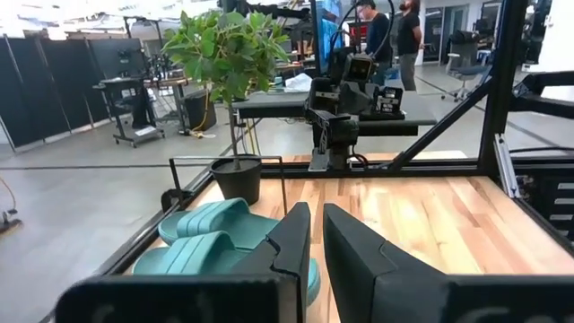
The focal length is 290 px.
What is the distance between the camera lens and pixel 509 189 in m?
0.704

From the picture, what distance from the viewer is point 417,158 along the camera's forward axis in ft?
3.031

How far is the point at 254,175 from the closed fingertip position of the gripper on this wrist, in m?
0.622

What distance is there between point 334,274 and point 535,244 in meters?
0.634

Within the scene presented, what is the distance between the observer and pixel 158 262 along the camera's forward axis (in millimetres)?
409

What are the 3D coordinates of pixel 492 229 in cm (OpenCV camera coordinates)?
(41.2, 13.1, 58.4)

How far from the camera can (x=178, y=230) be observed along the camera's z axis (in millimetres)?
477

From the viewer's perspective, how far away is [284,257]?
0.064m

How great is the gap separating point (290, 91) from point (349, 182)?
775 millimetres

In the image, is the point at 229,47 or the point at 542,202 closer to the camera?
the point at 229,47

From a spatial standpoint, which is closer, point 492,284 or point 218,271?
point 492,284

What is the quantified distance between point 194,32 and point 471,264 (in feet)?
2.181

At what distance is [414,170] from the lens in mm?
843

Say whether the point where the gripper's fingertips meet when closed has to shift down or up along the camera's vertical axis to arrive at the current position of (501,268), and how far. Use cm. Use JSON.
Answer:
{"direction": "down", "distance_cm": 15.4}

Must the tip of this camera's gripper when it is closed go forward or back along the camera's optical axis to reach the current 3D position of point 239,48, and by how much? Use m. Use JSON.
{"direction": "forward", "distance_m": 0.480}

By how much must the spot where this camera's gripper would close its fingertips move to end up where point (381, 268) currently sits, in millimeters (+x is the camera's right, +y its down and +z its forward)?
(9, 2, -50)

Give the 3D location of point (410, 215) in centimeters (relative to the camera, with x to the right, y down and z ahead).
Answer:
(27.1, 11.5, 65.2)

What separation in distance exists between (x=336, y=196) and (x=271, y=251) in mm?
712

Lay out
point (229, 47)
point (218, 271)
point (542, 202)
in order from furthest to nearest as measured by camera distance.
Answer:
point (542, 202) > point (229, 47) > point (218, 271)

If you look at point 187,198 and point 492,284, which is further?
point 187,198

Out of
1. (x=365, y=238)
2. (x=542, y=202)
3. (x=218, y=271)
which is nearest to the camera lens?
(x=365, y=238)

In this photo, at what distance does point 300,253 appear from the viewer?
0.067 metres

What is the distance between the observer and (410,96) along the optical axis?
168.7 centimetres

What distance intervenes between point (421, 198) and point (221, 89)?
21.56 inches

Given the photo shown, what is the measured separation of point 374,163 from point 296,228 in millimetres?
861

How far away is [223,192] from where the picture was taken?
0.730 metres

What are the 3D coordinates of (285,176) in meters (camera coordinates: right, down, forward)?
(-0.013, 0.036, 0.901)
